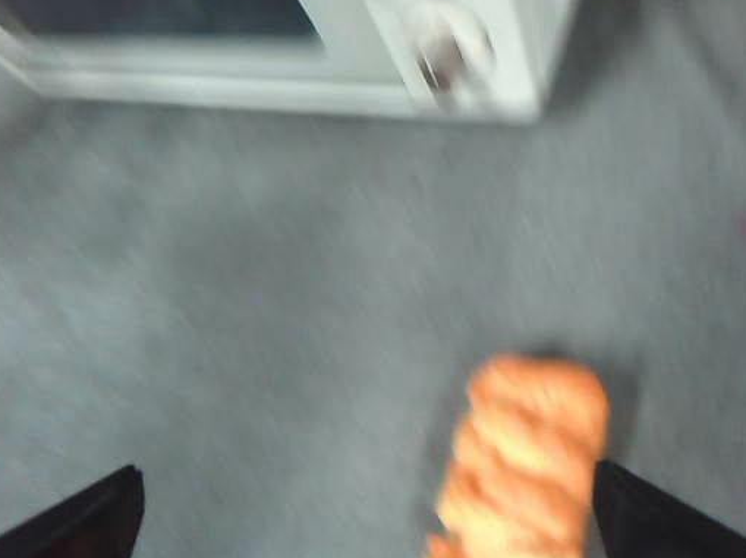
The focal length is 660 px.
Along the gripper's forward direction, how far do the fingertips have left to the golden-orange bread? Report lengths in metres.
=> 0.110 m
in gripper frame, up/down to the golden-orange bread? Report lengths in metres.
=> down: 0.081 m
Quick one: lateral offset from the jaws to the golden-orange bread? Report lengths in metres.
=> right: 0.058 m
